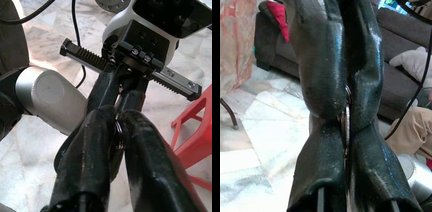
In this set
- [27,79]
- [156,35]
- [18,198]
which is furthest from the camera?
[18,198]

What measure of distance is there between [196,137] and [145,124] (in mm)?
587

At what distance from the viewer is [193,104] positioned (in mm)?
769

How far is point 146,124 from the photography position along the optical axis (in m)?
0.074

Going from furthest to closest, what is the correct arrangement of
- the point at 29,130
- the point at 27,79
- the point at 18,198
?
1. the point at 29,130
2. the point at 18,198
3. the point at 27,79

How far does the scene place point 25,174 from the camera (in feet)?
2.796

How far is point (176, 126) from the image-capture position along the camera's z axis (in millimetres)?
888

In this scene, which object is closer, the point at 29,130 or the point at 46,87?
the point at 46,87

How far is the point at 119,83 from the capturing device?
0.133 m

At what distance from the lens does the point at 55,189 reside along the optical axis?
63mm

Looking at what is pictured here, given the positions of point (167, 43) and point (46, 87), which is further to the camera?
point (46, 87)

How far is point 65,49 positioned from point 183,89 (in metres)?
0.113

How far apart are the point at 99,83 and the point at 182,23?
0.246 feet

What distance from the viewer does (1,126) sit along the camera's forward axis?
0.838 feet

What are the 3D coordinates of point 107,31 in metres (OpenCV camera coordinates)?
(0.001, -0.066, 0.157)

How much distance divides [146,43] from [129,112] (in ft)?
0.215

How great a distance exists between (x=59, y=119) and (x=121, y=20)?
0.222 metres

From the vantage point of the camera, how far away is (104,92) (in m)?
0.123

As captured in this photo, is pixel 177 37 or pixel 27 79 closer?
pixel 177 37

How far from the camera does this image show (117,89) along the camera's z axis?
0.425ft

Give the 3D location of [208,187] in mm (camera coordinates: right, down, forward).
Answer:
(454, 362, 774)

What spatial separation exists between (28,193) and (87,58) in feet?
2.799

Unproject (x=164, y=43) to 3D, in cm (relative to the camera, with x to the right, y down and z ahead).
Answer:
(4.5, -4.8, 13.4)
